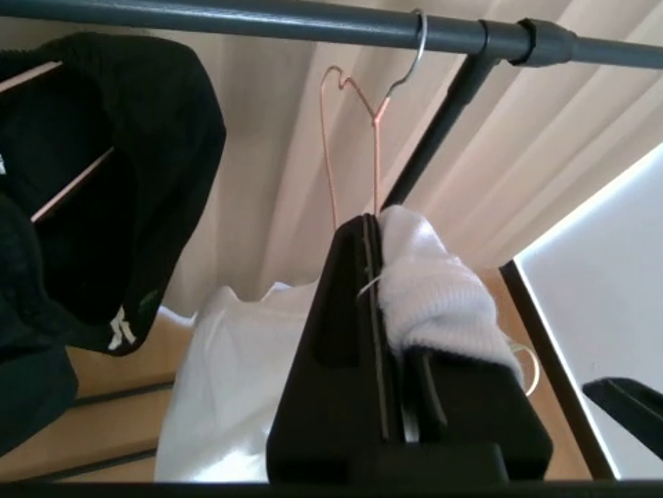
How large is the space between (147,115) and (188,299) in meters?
0.897

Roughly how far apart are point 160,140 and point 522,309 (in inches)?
57.77

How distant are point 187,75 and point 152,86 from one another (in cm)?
5.0

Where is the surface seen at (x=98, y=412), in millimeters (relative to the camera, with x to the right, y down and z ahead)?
(-608, 429, 1200)

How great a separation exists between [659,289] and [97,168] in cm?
133.5

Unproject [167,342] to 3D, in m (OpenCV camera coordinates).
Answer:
(-0.480, 0.274, 1.350)

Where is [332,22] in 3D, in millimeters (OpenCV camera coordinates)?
(1, -141, 279)

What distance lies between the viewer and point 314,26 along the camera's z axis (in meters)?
0.275

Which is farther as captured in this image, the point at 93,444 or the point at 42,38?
the point at 93,444

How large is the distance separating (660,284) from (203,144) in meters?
1.219

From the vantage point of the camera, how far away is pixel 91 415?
3.921ft

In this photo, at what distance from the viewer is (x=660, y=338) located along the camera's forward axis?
3.818 feet

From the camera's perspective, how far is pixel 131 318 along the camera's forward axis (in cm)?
60.0

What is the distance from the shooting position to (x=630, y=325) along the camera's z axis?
125.0 centimetres

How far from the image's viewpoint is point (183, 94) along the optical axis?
500 millimetres

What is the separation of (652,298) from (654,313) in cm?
4.2

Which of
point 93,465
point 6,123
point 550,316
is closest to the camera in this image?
point 6,123

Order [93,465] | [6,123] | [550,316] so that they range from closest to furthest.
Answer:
[6,123] → [93,465] → [550,316]

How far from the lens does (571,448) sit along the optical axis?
1.414 meters

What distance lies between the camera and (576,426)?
1418mm

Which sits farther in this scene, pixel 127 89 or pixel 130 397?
pixel 130 397

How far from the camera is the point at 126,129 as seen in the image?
463 mm
